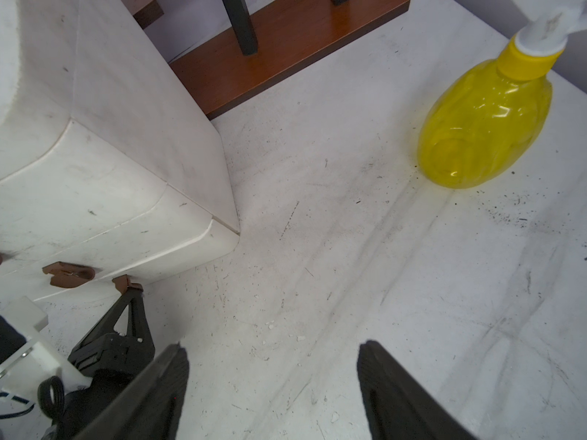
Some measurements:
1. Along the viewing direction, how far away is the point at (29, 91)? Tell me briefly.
The depth is 0.096 m.
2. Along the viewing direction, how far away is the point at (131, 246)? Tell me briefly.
The depth is 0.214 m.
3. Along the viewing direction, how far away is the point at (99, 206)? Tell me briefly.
The depth is 0.150 m.
